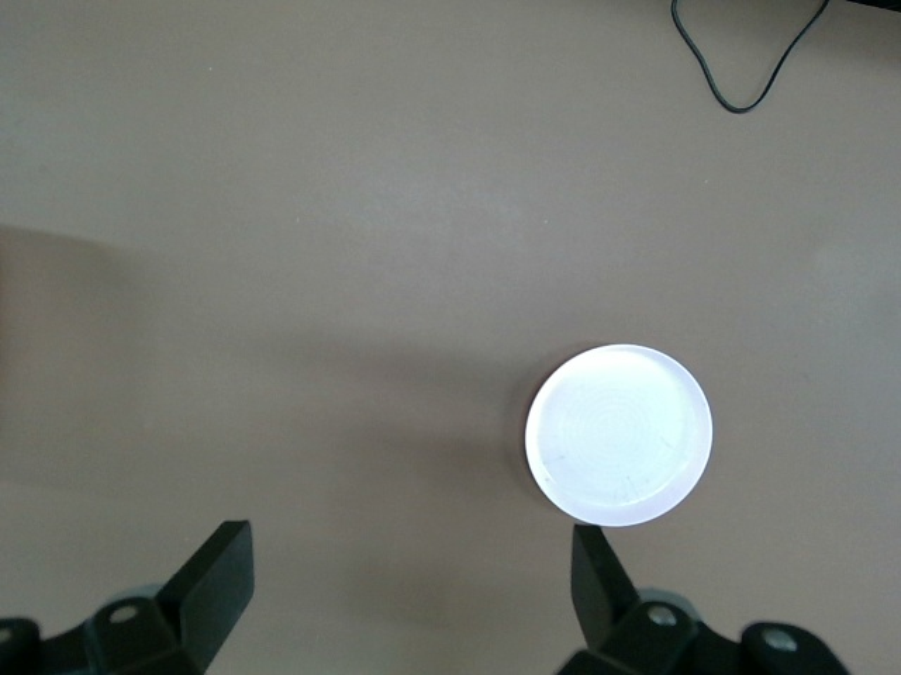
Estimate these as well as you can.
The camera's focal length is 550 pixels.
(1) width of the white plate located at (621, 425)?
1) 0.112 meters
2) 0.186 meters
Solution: 2)
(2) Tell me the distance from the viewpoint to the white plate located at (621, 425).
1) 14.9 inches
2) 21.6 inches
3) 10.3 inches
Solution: 2)
